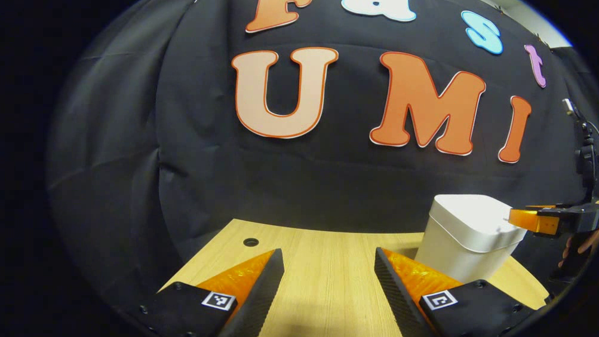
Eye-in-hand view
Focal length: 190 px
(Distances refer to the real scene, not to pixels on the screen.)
The distance separating the point at (409,165) and the point at (197,113) is roughly 28 inches.
From where the picture was taken, the point at (409,165) is about 20 inches away.
From where the picture was taken, the point at (197,113) is about 22 inches away.
Depth-wise, the point at (181,248) exceeds the point at (452,293) by 19 inches.
